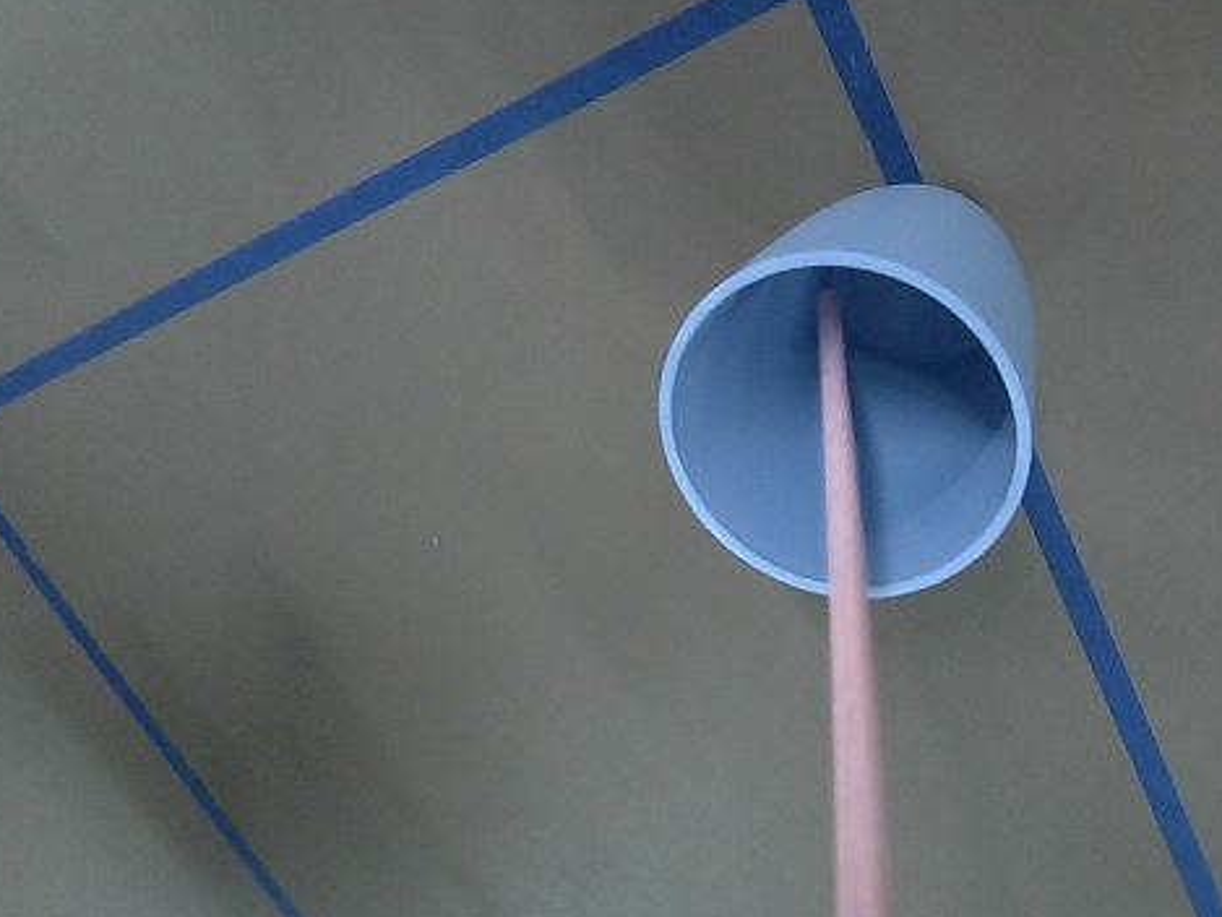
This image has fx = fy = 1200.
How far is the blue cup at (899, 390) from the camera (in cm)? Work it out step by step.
Real size ≈ 7.6 cm
Edge pixels: (660, 390), (1030, 390)
Apparent size = 1030 - 660 = 370 px
Depth = focal length · real size / apparent size = 1200 · 7.6 / 370 = 24.6 cm
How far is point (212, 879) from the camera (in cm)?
56.3
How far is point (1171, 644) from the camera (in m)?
0.368
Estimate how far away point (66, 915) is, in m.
0.616
